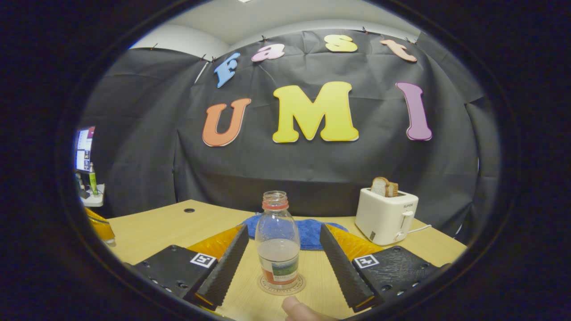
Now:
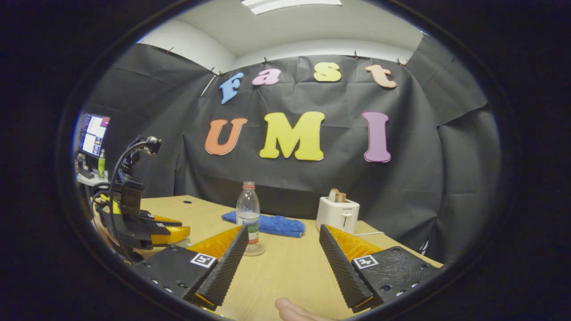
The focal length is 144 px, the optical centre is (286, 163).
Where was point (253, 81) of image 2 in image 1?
[253, 58]
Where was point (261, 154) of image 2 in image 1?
[275, 138]
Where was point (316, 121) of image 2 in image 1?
[342, 92]
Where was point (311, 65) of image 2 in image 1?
[319, 37]
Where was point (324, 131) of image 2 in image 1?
[355, 104]
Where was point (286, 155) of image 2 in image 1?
[309, 136]
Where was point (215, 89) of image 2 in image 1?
[209, 74]
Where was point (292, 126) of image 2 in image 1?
[312, 100]
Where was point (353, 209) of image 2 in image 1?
[413, 204]
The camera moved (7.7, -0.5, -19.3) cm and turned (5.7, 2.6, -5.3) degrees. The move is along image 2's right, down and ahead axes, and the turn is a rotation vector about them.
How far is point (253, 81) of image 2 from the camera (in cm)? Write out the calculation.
In image 1: (253, 58)
Lens distortion: too large to triangulate
Estimated depth ≈ 100.0 cm
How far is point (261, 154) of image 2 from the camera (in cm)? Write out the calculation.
In image 1: (275, 138)
Lens distortion: small
Without the rotation = (275, 138) rotated by (-5.7, -2.6, 5.3) degrees = (270, 151)
Parallax in x = 270 - 261 = 9 px, too small to triangulate
Estimated depth ≈ 82.0 cm
